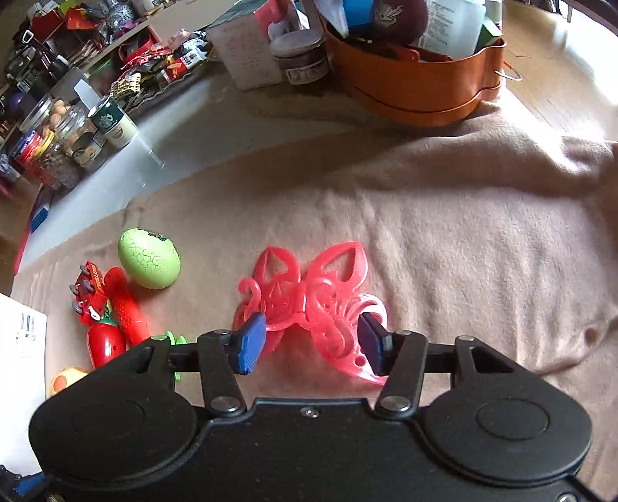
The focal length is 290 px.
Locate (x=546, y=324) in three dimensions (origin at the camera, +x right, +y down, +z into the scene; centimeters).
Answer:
(17.2, 5.3, 15.5)

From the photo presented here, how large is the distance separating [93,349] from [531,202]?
41.5 cm

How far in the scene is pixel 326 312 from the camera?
0.168 m

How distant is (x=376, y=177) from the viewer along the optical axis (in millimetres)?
232

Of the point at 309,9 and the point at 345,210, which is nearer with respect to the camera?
the point at 345,210

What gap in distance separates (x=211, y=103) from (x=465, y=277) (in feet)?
1.354

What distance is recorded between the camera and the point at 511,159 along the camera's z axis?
19.2cm

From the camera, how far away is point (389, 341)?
0.330 ft

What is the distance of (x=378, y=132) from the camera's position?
257 millimetres

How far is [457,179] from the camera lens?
0.214 metres

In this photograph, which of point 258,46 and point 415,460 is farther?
point 258,46

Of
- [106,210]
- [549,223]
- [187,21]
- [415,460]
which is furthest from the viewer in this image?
[187,21]

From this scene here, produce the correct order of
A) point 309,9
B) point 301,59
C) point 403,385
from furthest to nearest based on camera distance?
1. point 309,9
2. point 301,59
3. point 403,385

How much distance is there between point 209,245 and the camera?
0.845 feet

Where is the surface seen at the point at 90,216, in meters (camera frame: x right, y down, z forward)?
(-0.352, -0.058, 0.357)

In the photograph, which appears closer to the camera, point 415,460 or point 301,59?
point 415,460

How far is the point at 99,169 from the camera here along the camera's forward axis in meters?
0.416

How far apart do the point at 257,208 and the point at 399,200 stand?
126 millimetres

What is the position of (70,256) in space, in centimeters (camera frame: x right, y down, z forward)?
(-36.6, 0.7, 32.5)

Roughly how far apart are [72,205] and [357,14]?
1.805 feet

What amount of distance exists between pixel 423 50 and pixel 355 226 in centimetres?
15.8

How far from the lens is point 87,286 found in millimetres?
219

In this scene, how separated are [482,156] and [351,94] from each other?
13.5cm
